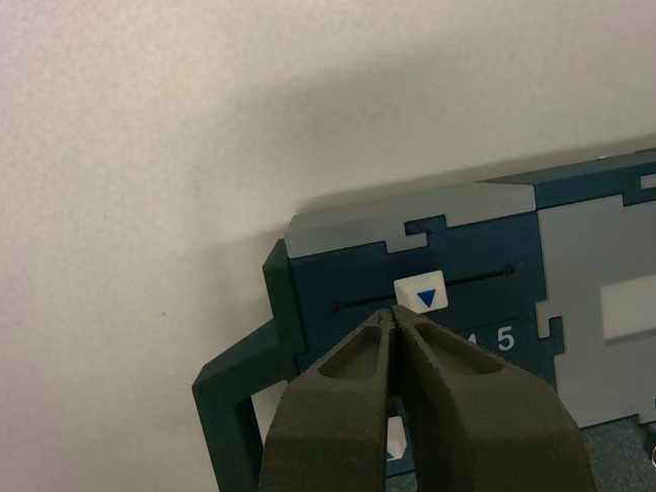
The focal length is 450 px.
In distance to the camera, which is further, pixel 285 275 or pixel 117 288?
pixel 117 288

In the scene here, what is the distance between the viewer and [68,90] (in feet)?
0.787

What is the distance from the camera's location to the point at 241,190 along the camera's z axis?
0.249 meters

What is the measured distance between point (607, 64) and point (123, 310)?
0.310m

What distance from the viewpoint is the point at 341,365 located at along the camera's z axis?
0.312 feet

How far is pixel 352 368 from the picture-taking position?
9.3 cm

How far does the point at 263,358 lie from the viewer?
17.5 cm

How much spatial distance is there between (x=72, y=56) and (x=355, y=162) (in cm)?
15.5

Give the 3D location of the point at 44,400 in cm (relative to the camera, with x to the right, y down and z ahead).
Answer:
(-16.0, 8.8, 26.3)

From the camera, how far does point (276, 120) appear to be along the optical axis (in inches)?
9.63

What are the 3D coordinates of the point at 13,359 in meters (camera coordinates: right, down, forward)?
(-0.174, 0.063, 0.259)

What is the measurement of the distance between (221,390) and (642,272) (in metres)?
0.178

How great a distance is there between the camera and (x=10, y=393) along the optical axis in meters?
0.262

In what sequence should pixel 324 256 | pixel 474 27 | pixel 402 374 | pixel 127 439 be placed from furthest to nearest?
pixel 127 439, pixel 474 27, pixel 324 256, pixel 402 374

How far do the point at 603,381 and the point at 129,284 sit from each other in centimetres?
24.3

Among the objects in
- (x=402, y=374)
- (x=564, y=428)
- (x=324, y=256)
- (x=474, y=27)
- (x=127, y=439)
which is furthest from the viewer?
(x=127, y=439)

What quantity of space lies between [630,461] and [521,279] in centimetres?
10.4

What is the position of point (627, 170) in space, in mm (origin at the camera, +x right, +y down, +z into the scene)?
(120, -30, 168)

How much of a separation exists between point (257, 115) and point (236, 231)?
6.4 cm

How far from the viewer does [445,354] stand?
3.88 inches

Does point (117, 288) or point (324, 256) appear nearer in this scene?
point (324, 256)

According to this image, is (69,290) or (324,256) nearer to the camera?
(324,256)

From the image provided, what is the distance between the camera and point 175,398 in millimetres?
265
